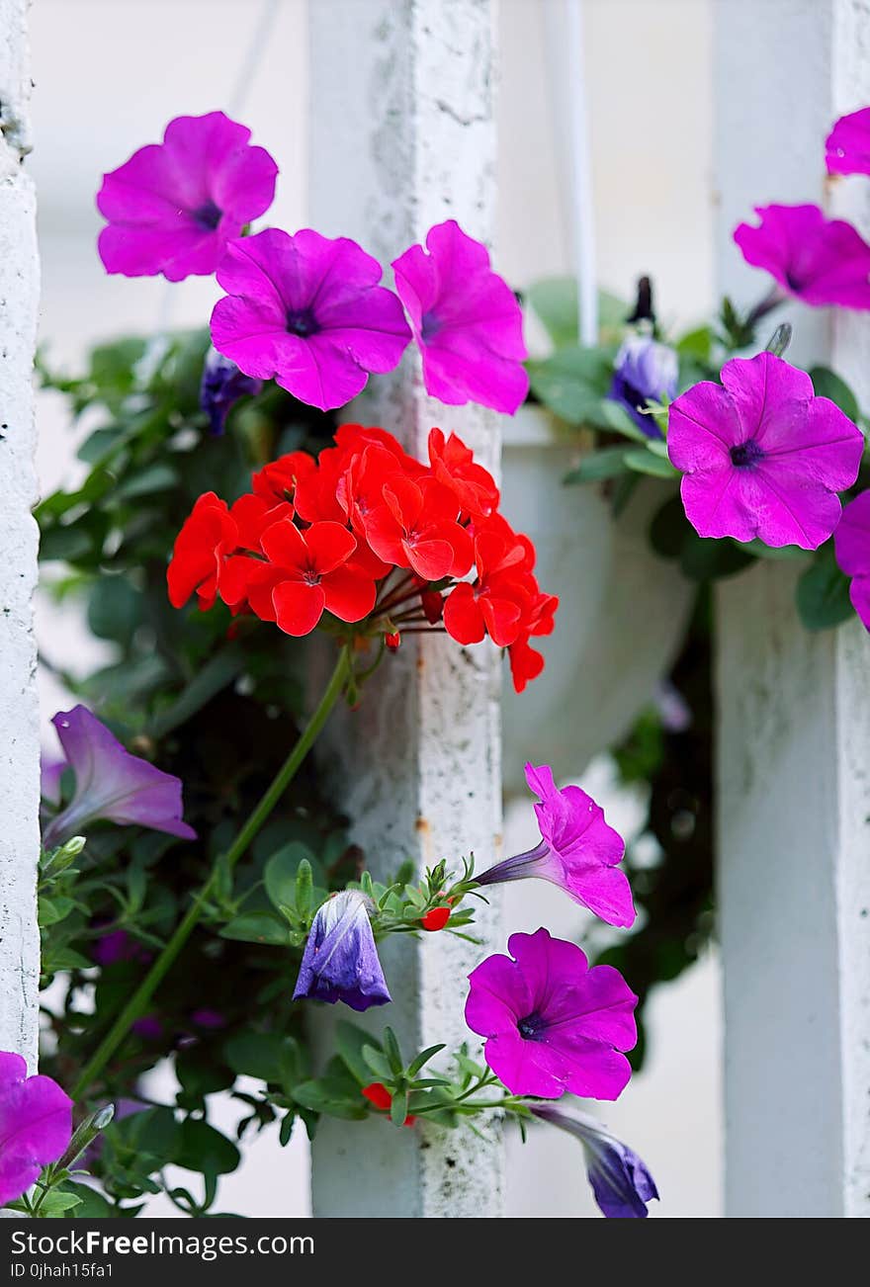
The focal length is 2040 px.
In this image, the depth of the purple petunia bud at 608,1166 is roughly 651 mm.
The breadth of the magenta petunia flower at 306,315 is about 64 mm.
The estimated length of the red geranium flower cluster is 107 mm.
To grasp the purple petunia bud at 608,1166, the gripper must open about 17 mm.
